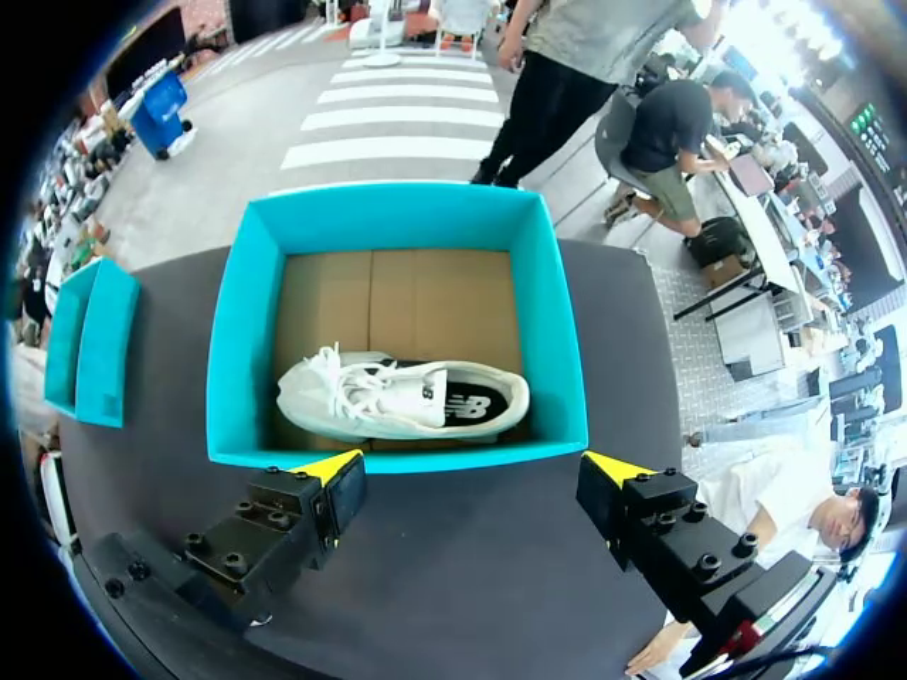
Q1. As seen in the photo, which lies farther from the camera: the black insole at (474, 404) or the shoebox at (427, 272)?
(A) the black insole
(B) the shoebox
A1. (B) the shoebox

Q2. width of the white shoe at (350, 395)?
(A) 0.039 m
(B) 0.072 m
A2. (B) 0.072 m

